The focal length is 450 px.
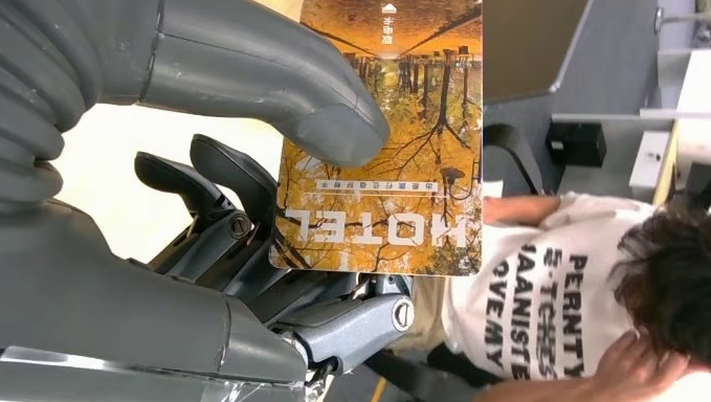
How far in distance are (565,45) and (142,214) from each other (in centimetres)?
31.6

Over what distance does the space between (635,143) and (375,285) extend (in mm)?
3073

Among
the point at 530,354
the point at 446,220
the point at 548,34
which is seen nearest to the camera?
the point at 446,220

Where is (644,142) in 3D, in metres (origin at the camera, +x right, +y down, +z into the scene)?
(1.693, -0.341, 2.567)

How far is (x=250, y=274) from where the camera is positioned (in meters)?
0.14

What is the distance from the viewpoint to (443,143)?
0.12 metres

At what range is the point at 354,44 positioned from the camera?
0.13 meters

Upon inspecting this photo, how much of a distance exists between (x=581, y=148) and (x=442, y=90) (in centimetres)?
307.6

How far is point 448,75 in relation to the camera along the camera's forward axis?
12.3 centimetres

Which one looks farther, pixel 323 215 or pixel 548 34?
pixel 548 34

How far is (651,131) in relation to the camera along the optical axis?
2.60m

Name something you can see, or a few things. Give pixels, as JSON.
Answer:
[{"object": "room key", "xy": [397, 132]}]

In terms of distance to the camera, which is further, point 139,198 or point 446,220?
point 139,198

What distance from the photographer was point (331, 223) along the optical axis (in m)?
0.12

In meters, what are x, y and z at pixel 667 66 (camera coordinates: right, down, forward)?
(3.586, -1.548, 5.032)

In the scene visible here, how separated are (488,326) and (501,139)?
38.9 cm

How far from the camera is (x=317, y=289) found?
13.5cm

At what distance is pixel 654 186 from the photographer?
2423 mm
